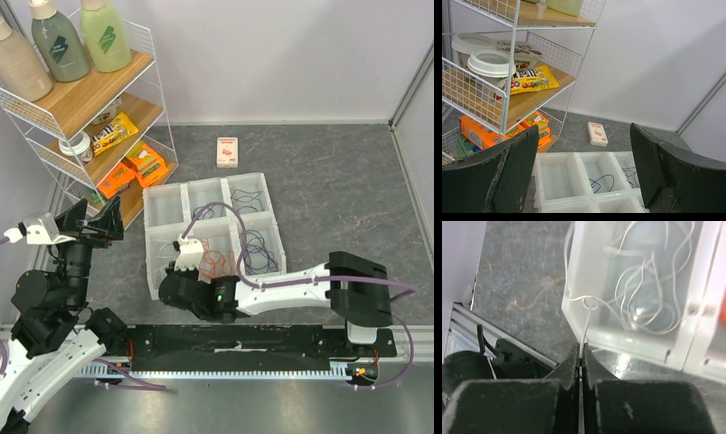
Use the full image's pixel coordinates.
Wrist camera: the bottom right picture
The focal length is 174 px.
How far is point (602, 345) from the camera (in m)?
0.20
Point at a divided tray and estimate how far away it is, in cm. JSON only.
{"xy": [628, 343], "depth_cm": 18.1}
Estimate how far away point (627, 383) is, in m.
0.03
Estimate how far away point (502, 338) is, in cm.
35.1
